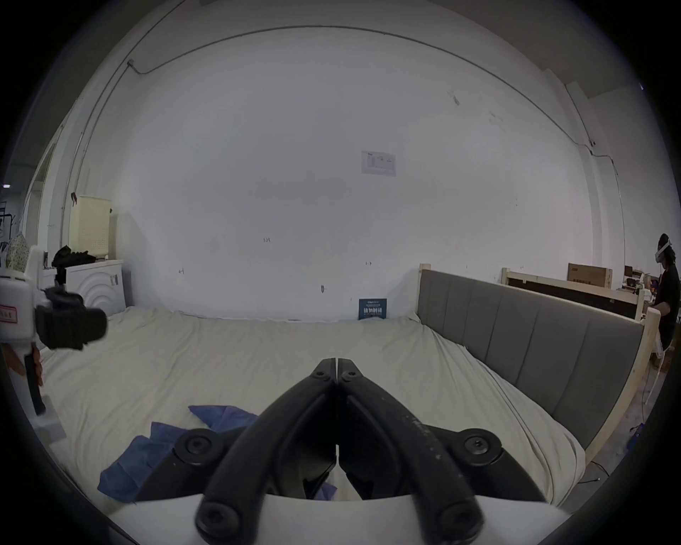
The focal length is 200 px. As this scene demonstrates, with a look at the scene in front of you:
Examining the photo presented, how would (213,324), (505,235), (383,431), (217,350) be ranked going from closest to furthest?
(383,431), (217,350), (213,324), (505,235)

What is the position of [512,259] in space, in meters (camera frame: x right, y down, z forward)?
(1.473, -0.119, 1.312)

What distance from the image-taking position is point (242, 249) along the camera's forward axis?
1118mm

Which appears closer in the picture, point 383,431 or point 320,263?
point 383,431

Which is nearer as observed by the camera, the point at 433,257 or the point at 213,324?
the point at 213,324

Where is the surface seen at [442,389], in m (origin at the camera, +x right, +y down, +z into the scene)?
(0.297, 0.338, 0.474)

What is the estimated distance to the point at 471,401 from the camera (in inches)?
15.48

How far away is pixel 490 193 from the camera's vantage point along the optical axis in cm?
123.1

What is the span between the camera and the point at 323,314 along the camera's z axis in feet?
3.958

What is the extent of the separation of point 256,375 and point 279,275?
686 millimetres

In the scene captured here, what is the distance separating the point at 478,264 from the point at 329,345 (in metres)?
1.229

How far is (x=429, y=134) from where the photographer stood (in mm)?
1145

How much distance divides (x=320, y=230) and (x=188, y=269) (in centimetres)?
91.8

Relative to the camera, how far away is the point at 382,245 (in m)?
1.201

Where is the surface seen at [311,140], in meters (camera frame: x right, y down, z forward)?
(-0.181, -0.834, 1.083)

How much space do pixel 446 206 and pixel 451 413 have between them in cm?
124.6

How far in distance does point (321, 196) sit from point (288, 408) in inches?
46.75

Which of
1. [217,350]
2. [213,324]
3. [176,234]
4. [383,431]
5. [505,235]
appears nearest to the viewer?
[383,431]

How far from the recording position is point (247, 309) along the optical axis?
1155mm

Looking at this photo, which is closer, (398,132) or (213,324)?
(213,324)

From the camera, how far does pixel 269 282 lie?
3.790 ft

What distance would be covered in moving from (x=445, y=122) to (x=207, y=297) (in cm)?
214.8

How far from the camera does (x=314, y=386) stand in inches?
3.13
